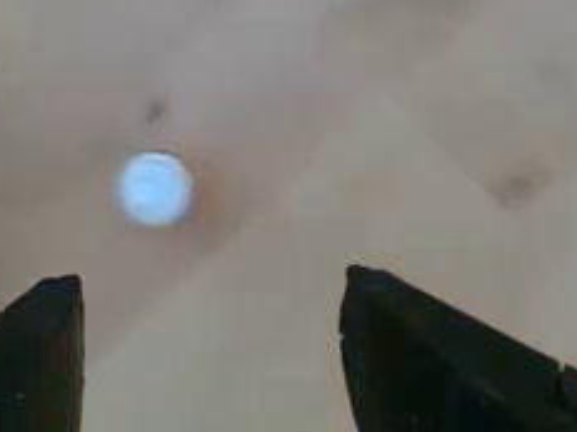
Input: distance from camera to the spot at pixel 231,415? Give it in centimeters. A rough figure will do. Number only.
Output: 24
Input: What distance is the spot at pixel 31,78 from the camera at? Give it in centimeters. A rough figure will do. Number only.
Output: 23
Input: From where this photo was taken, how far away is the spot at pixel 246,240? Give it in centimeters. A rough figure will do. Number only.
Output: 23
Input: What's the camera's distance to the spot at pixel 261,121? Give it in centimeters. A rough figure will do. Number only.
Output: 23
Input: Depth to the spot at pixel 216,295, please. Give it in centimeters. A rough figure will do. Number only.
Output: 23
Input: How far is the spot at pixel 513,188 from me, looking through this camera? Give it in centimeters. A rough figure will do. Number only.
Output: 23
